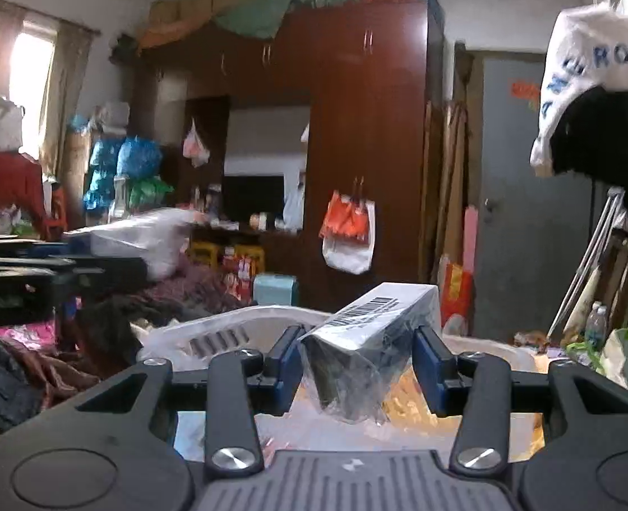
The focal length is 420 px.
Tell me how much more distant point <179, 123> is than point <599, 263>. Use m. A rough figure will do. about 1.7 m
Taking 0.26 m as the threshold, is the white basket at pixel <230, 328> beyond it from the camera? yes
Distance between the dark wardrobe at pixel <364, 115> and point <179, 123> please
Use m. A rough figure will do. about 1.6 m
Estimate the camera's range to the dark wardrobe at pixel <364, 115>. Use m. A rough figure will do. about 2.5 m
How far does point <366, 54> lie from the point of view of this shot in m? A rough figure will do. about 2.5 m
